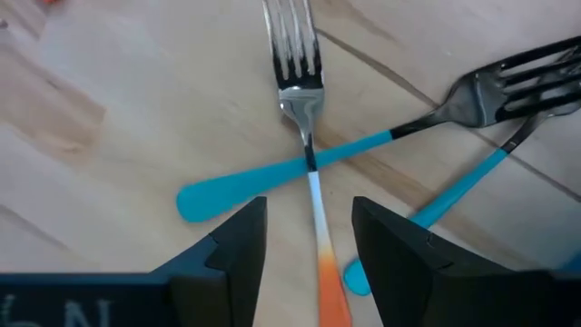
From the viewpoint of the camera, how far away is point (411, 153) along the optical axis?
0.139 m

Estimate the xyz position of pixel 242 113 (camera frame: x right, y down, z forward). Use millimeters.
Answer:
(-23, -24, 146)

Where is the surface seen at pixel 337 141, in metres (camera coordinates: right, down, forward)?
(0.023, -0.010, 0.143)

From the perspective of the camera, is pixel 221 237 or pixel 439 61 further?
pixel 439 61

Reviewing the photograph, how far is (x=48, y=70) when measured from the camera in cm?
15.6

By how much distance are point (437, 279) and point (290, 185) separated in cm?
9.5

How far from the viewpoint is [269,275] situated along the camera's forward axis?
16.1cm

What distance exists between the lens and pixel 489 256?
0.470ft

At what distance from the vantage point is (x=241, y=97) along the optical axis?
0.476 feet

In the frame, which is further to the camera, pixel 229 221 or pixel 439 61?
pixel 439 61

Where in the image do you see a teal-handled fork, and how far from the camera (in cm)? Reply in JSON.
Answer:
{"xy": [263, 182], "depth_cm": 15.0}

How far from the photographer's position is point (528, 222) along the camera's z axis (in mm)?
138

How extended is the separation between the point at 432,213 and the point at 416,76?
0.064m

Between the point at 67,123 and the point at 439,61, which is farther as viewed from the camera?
the point at 67,123

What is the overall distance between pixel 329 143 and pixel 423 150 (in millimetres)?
44

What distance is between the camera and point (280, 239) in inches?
6.16

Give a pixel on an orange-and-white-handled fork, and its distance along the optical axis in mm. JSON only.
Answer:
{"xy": [320, 222], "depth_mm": 150}

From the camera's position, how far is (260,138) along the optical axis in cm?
14.7

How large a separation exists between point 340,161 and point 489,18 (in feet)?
0.286
